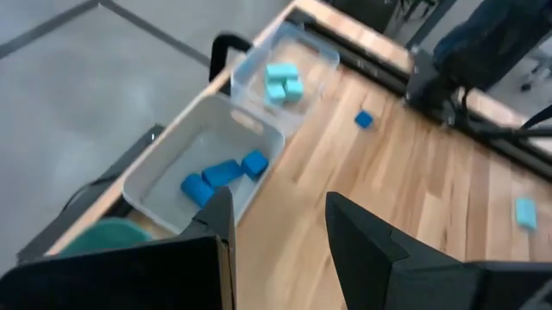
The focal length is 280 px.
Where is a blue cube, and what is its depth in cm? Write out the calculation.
Location: (255, 162)
Endpoints: (246, 173), (263, 155)
Apparent size = √((263 − 246)² + (173 − 155)²) = 25 px
Real size ≈ 3.8 cm
Depth = focal length × real size / apparent size = 280 × 3.8 / 25 = 42.6 cm
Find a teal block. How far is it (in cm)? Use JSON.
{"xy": [526, 209], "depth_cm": 54.6}
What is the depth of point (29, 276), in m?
0.04
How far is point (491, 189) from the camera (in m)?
0.57
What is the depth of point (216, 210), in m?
0.08
